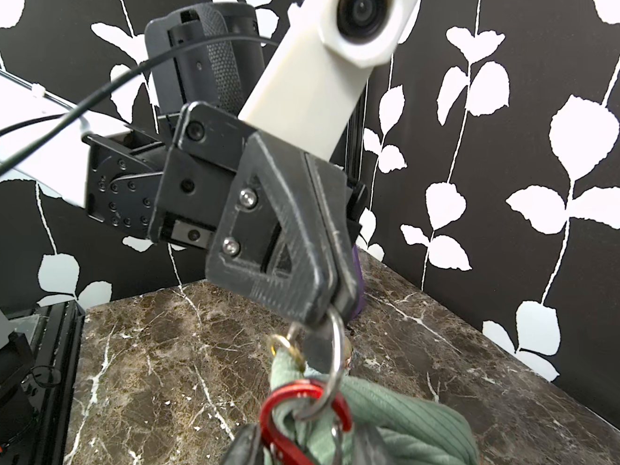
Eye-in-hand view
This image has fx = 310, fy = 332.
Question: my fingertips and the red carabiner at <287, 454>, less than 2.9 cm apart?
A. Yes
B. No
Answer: A

